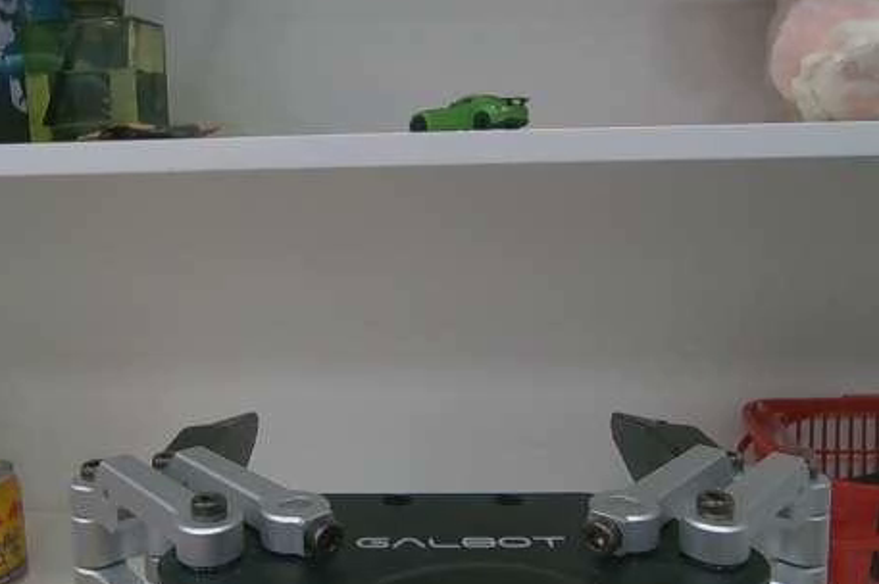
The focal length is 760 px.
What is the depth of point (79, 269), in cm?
68.4
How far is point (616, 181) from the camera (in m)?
0.64
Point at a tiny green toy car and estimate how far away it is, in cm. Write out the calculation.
Position in the image: (470, 114)
Opposite edges: (414, 114), (527, 111)
Size in the image = sqrt((527 - 414)**2 + (114 - 111)**2) = 113 px
Actual size ~ 7.6 cm
Distance = focal length * actual size / size in the image = 760 * 7.6 / 113 = 51.1 cm
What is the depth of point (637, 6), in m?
0.62
